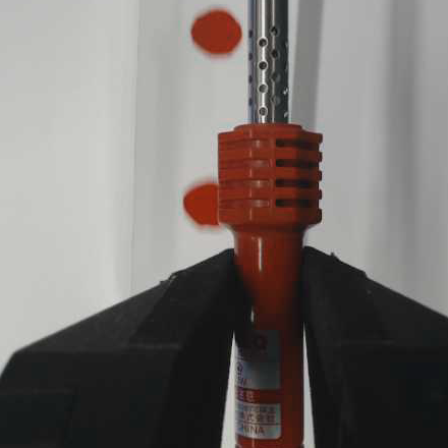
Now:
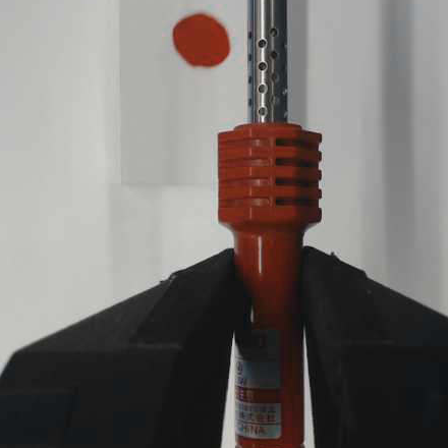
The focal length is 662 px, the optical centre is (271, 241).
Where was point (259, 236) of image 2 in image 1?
moved
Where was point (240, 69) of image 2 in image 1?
hidden
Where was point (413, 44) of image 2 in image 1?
[412, 197]
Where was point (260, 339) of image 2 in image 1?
moved
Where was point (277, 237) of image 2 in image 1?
moved
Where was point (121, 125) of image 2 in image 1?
[131, 278]
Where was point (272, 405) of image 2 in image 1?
moved
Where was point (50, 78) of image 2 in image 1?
[65, 232]
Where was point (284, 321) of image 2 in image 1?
moved
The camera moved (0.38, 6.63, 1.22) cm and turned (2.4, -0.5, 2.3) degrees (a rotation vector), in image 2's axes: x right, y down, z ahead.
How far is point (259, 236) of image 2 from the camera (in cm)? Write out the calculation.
Same point in image 1: it moved, so can't triangulate
Depth by eye ~ 15.1 cm
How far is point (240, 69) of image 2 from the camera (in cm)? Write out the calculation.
Same point in image 1: hidden, so can't triangulate
Depth by eye ~ 23.5 cm
